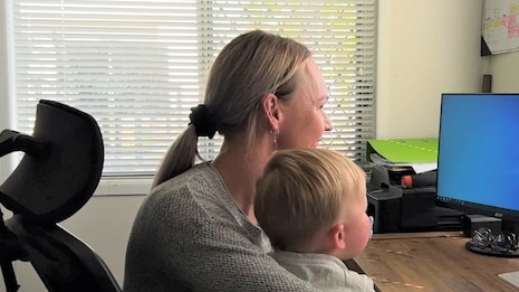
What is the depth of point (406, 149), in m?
2.648
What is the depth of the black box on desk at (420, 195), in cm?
233.2
